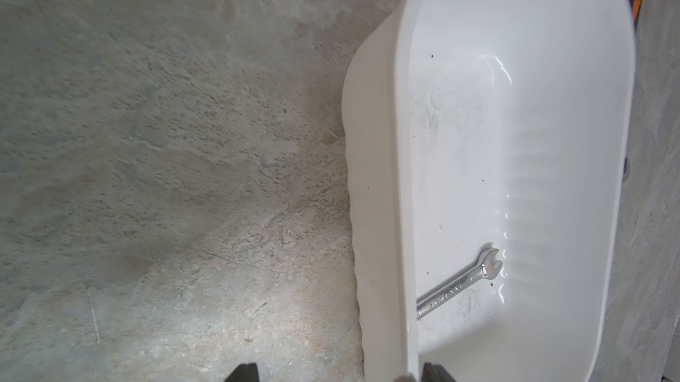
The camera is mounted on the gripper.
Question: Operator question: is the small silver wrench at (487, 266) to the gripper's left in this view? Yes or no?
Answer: no

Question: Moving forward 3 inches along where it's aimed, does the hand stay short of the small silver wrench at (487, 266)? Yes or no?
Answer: yes

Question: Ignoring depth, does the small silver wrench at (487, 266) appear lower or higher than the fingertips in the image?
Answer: higher

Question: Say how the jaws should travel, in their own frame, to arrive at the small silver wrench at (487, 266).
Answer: 4.2 inches to the right / 1.8 inches down / 4.3 inches forward

